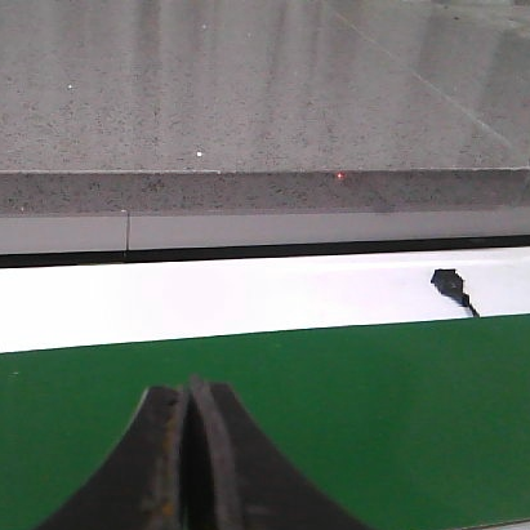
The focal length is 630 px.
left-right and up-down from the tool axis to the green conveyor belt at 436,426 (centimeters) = right by 14.9 / down by 13.5
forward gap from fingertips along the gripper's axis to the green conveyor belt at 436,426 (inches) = 8.6
